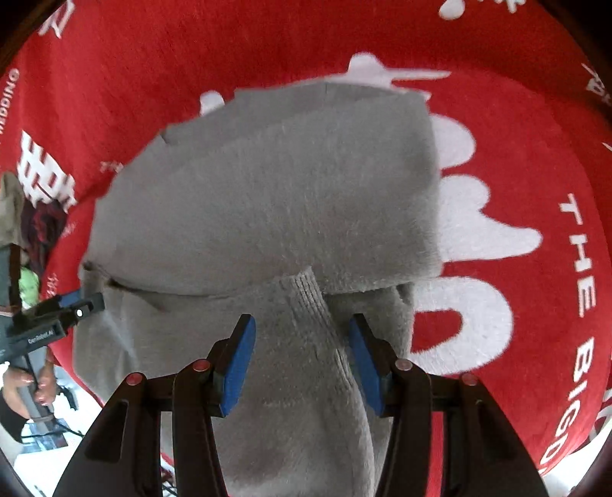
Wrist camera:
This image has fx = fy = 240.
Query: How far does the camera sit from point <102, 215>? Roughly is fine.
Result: about 11 inches
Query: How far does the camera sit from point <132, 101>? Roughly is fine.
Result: about 8 inches
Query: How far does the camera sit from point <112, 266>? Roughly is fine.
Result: about 8 inches
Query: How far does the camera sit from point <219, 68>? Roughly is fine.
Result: about 8 inches
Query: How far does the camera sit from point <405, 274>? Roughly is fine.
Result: about 4 inches
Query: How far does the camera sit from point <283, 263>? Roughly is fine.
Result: about 5 inches
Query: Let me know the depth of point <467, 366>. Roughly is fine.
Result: about 4 inches
